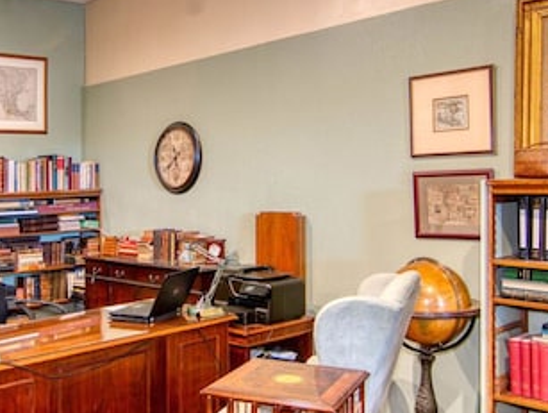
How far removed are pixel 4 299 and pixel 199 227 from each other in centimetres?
165

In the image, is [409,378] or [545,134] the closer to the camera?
[545,134]

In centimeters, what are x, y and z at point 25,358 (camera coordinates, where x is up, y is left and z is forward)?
(-69, 112, 294)

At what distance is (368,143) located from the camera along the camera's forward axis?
4.25 m

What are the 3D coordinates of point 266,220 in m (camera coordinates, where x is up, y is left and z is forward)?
(-0.10, 0.06, 4.64)

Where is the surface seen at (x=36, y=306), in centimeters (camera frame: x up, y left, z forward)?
(-90, 214, 584)

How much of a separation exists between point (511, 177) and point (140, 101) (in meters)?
3.32

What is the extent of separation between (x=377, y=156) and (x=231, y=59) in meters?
1.48

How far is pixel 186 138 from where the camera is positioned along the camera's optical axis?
17.7 feet

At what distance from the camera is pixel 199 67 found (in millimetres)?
5280

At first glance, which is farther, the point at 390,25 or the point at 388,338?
the point at 390,25

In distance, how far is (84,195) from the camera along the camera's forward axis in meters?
6.25

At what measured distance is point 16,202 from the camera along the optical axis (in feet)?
18.8

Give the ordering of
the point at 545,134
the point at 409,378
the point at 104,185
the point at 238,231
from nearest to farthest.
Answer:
the point at 545,134
the point at 409,378
the point at 238,231
the point at 104,185

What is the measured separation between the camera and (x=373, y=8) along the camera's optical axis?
4180 mm

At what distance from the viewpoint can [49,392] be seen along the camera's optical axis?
9.97ft

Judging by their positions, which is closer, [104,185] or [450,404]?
[450,404]

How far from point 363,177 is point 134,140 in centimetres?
247

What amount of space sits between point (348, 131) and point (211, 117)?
1306mm

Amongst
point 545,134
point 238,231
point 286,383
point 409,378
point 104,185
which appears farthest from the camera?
point 104,185

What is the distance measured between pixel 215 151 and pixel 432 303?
2.24 m

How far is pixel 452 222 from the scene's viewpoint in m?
3.87

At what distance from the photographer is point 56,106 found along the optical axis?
247 inches
